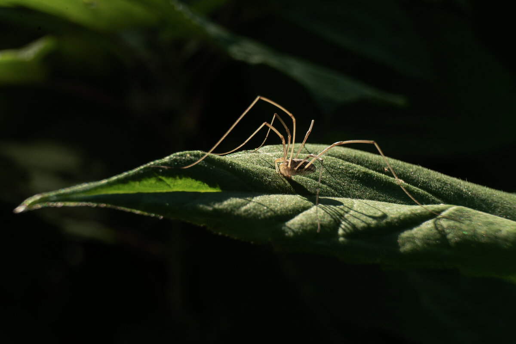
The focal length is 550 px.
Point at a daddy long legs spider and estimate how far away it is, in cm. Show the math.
Position in the image: (293, 161)
Endpoints: (225, 132), (446, 217)
Size in pixels = √((446 - 225)² + (217 - 132)²) = 237 px
Real size ≈ 3.6 cm
Depth = focal length × real size / size in pixels = 550 × 3.6 / 237 = 8.4 cm
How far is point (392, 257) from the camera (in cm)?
6.1
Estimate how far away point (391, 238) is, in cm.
6.3
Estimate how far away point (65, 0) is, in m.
0.095
